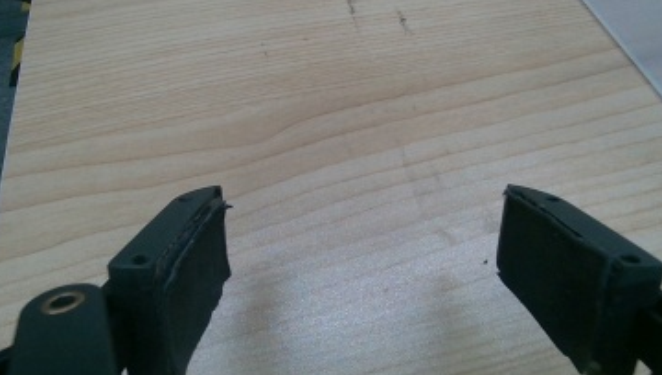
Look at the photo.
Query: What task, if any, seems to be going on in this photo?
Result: No clear task is under way; the gripper is just positioned over a bare part of a surface.
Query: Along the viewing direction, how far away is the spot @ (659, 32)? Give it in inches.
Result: 6.8 inches
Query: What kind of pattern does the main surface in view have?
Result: It has a light wood-grain pattern.
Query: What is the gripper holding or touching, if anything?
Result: The gripper isn't holding anything between its fingers.
